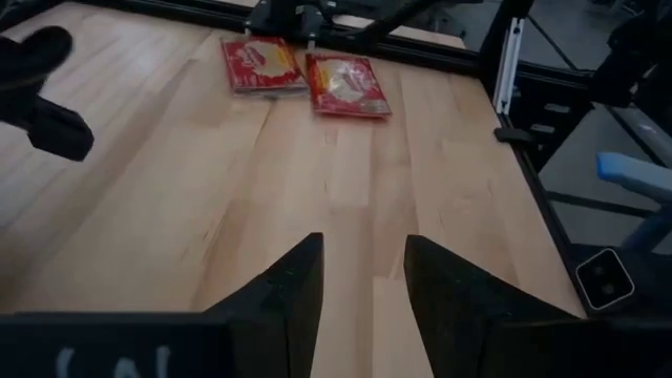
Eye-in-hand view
Do you think the point at (449, 306) or the point at (194, 159) is closer to the camera?
point at (449, 306)
Relative to the camera, is the point at (310, 17) farther off than the point at (328, 295)? (yes/no)
Yes.
How far back from the lens is the point at (416, 154)? Use m. Digits only.
0.419
From where the camera stands, is the point at (230, 309) or the point at (71, 85) closer?
point at (230, 309)
